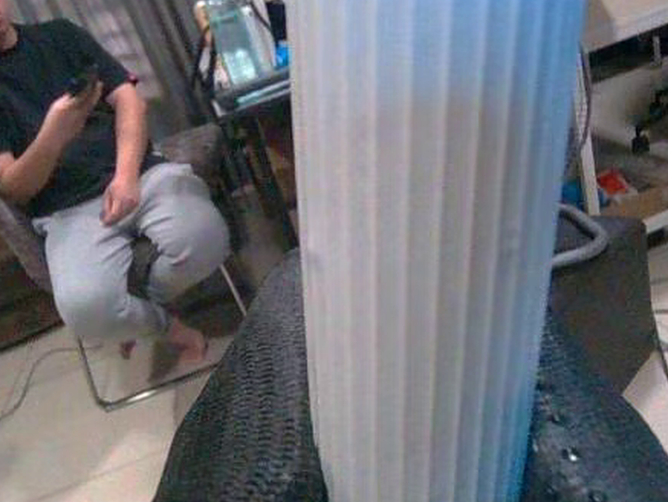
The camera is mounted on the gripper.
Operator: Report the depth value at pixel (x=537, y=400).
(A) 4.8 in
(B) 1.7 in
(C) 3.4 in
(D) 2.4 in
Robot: D
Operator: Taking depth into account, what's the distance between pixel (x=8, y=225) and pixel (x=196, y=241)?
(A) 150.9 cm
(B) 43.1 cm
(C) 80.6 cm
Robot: B
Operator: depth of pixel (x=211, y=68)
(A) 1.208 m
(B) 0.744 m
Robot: A
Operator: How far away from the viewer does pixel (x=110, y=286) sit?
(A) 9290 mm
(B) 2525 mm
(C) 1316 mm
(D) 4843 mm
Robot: C
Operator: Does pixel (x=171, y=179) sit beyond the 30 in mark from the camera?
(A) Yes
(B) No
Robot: A
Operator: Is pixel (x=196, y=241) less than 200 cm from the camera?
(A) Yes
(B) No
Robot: A
